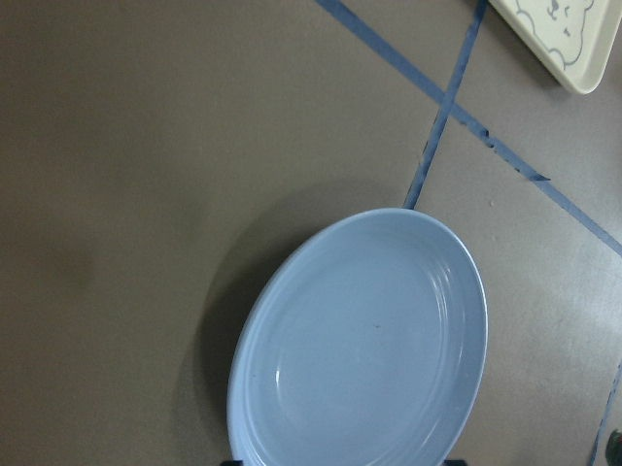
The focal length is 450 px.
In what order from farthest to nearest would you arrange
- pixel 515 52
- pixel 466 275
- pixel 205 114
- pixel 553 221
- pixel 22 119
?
pixel 553 221
pixel 515 52
pixel 466 275
pixel 205 114
pixel 22 119

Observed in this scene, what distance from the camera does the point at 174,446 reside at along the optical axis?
0.237 meters

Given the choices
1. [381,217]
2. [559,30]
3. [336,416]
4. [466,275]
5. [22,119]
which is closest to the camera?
[22,119]

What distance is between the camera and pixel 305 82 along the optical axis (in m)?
0.250

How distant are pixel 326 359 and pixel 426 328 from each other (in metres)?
0.085

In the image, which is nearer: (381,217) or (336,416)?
(381,217)

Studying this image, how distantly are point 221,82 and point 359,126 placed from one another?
0.292 ft

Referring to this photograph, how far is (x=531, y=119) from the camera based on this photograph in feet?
1.193

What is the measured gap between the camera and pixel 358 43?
265 mm

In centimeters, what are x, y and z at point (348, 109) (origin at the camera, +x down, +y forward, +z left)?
(-7.5, 26.8, -2.2)

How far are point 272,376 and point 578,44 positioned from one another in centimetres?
36.8

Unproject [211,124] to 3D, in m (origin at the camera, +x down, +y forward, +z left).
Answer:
(-0.055, 0.225, 0.050)

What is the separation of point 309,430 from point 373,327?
0.075 meters

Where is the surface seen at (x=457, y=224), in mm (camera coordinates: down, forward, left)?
(-8, 333, -107)

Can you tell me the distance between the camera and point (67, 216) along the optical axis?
0.197 metres

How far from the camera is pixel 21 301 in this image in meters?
0.191

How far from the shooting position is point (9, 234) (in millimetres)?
186

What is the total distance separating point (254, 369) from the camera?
0.823 feet

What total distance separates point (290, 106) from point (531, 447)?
0.395 m

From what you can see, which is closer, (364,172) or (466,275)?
(364,172)

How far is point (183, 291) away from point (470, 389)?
0.224 m

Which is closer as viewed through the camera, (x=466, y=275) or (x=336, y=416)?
(x=336, y=416)

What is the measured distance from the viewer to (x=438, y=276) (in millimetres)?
318
